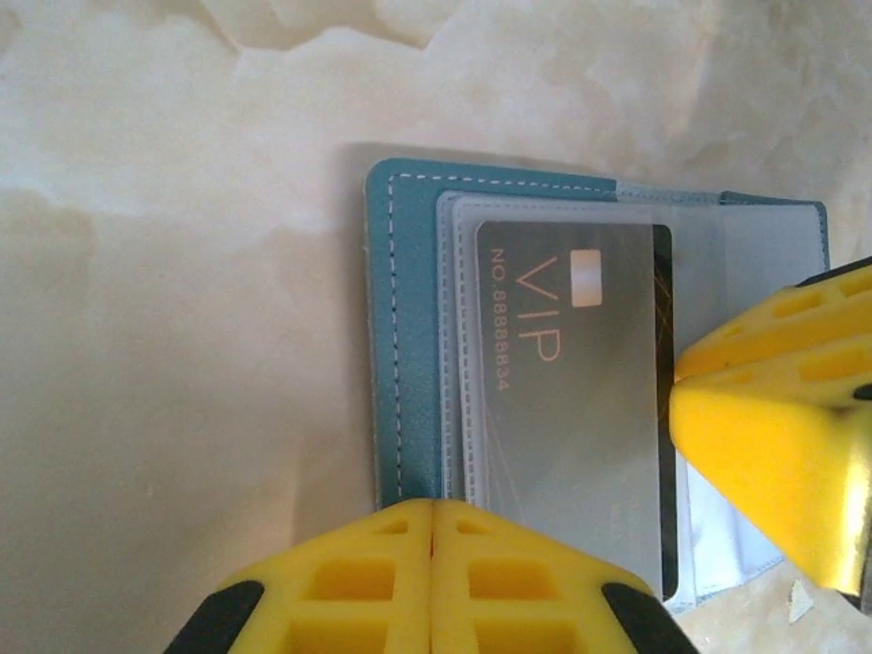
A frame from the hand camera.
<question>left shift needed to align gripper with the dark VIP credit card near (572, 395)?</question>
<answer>nope</answer>
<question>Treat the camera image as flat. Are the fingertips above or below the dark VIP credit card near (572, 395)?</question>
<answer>below</answer>
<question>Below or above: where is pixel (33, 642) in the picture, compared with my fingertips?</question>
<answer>below</answer>
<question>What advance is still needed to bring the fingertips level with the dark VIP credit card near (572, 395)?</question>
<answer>approximately 0.7 in</answer>
